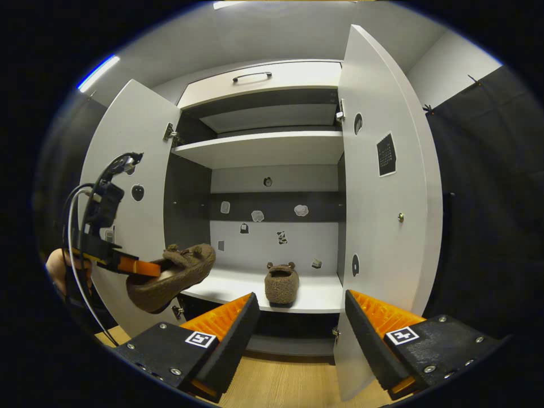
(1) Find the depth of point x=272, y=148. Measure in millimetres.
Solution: 510 millimeters.
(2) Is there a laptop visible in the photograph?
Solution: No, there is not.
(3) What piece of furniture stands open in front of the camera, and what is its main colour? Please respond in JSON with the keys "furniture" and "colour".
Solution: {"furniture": "cabinet", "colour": "white"}
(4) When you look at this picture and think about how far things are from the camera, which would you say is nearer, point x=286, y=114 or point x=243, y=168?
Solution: Point x=286, y=114.
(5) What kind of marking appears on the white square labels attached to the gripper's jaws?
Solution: A black-and-white square code pattern
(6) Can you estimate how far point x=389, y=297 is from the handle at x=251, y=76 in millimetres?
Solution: 660 millimeters.
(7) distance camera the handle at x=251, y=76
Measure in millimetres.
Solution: 431 millimeters.
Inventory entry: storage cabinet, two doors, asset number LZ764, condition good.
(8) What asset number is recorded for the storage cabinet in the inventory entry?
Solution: LZ764
